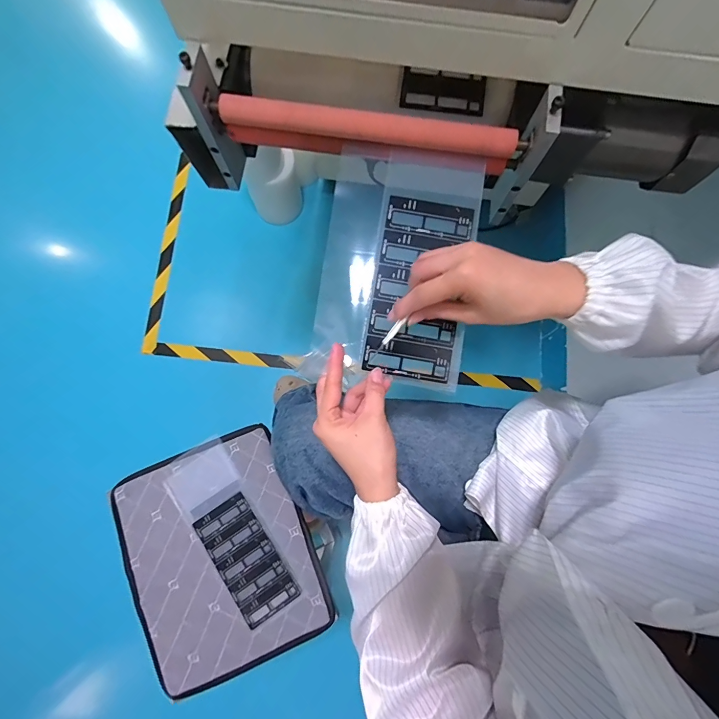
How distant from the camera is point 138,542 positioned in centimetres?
58.4

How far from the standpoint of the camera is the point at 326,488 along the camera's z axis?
457 mm

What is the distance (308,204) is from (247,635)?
1090 mm

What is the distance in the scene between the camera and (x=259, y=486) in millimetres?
601

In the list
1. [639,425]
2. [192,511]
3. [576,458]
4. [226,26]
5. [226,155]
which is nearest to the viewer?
[639,425]

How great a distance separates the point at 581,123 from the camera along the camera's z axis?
39.7 centimetres

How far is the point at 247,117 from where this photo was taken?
37.9 centimetres

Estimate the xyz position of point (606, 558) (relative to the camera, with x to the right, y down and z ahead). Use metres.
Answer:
(0.154, 0.124, 0.235)

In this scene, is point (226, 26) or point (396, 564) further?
point (226, 26)

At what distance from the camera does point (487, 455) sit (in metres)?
0.47

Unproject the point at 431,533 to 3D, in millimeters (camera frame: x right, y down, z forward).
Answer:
(62, 150, 326)

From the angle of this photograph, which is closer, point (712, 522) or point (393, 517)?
point (712, 522)

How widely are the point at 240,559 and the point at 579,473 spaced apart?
50.1 cm

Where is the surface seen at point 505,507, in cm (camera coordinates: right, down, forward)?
(16.4, 16.5, 42.4)

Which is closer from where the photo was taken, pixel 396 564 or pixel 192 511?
pixel 396 564

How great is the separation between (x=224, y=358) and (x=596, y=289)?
3.238ft

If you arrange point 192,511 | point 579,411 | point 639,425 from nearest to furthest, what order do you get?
point 639,425 < point 579,411 < point 192,511

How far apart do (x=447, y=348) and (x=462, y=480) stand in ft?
0.60

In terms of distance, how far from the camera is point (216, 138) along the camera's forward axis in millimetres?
403

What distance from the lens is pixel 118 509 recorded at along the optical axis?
590 millimetres

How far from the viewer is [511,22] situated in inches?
11.81

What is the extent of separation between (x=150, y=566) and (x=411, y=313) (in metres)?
0.57

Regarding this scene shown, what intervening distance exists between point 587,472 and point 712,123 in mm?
397
